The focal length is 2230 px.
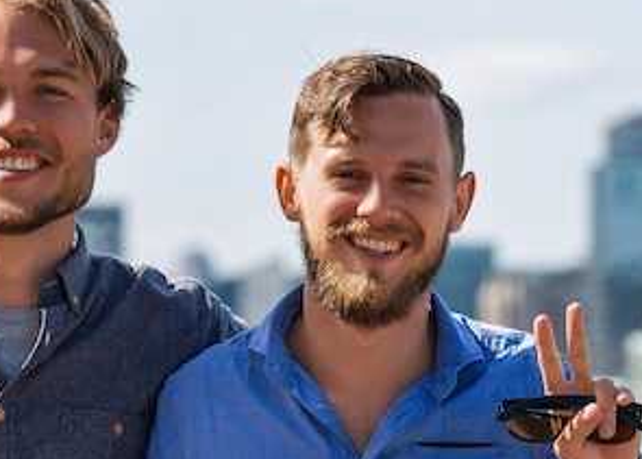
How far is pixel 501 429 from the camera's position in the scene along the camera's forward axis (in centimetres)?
421

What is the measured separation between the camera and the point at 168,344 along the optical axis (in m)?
4.47

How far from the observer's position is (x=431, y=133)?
14.1 ft

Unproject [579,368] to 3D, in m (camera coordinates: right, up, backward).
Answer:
(0.45, -0.24, -3.89)

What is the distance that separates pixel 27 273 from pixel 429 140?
832mm

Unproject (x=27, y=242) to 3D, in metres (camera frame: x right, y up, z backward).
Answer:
(-0.58, -0.03, -4.36)

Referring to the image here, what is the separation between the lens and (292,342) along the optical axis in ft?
14.3

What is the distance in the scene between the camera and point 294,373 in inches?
167

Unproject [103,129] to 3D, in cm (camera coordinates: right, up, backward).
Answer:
(-45, 21, -455)

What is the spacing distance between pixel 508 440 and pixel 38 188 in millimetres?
1024

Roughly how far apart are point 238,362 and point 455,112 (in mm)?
650

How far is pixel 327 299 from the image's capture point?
4247 millimetres

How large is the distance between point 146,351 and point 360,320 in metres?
0.47

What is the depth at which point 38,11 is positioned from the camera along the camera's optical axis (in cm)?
438

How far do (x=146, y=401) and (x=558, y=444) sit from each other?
2.92 ft

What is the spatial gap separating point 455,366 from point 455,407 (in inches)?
3.4

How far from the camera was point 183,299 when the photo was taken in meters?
4.56

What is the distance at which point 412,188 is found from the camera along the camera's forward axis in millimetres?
4274
